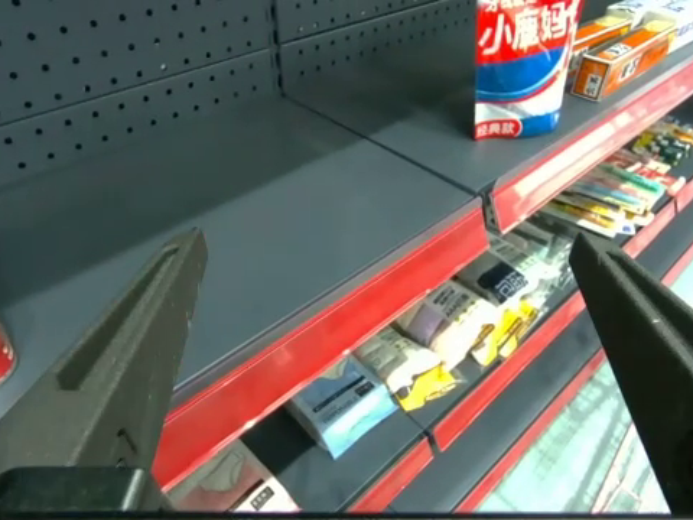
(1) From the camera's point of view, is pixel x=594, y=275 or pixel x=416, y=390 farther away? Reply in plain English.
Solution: Pixel x=416, y=390 is further away.
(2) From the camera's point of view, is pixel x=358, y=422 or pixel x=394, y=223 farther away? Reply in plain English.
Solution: Pixel x=358, y=422 is further away.
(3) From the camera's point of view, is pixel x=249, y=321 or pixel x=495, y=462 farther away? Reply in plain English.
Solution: Pixel x=495, y=462 is further away.
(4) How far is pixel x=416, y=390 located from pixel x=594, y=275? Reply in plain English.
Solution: About 65.7 cm, straight-line.
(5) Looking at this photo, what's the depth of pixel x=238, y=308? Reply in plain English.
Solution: 32.2 cm, roughly.
